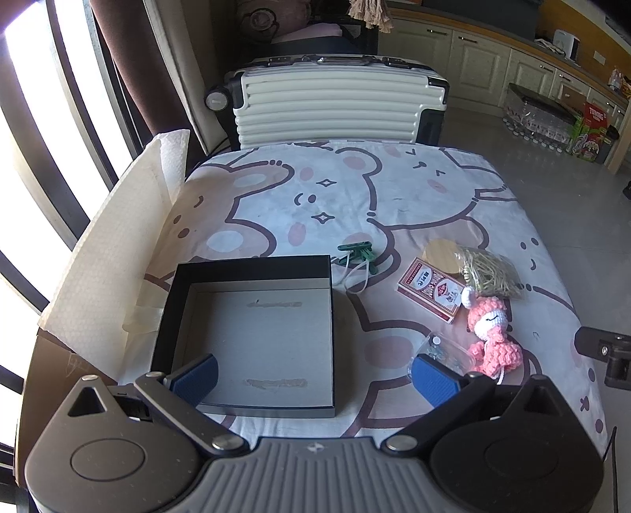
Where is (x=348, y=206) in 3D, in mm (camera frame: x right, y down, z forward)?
(54, -148, 477)

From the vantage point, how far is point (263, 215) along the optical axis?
1.559 feet

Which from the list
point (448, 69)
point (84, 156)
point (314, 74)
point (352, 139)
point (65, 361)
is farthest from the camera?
point (448, 69)

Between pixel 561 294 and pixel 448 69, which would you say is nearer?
pixel 561 294

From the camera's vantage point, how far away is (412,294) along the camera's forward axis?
1.216 ft

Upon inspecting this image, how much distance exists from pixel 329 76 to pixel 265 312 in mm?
477

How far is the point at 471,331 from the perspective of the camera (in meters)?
0.342

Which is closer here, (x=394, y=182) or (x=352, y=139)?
(x=394, y=182)

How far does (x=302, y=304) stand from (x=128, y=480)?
33.2cm

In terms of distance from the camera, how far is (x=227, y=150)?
623 mm

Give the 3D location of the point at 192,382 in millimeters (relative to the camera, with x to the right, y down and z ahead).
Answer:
(-49, 34, 107)

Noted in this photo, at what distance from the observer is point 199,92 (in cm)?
47.6

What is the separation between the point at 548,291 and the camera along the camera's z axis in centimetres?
37.3

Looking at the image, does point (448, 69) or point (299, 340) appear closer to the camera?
point (299, 340)

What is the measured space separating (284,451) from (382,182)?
1.742ft

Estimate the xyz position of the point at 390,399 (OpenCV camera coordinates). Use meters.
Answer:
(0.083, 0.114, 0.309)

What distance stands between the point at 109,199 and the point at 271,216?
263 mm

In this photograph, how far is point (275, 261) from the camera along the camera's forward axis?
1.201ft

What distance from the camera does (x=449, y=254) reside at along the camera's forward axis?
397 mm

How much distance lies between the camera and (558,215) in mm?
743

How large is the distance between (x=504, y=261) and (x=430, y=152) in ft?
1.042

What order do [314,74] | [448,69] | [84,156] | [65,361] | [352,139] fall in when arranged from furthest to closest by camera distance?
1. [448,69]
2. [352,139]
3. [314,74]
4. [84,156]
5. [65,361]

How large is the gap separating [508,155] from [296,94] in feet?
3.109
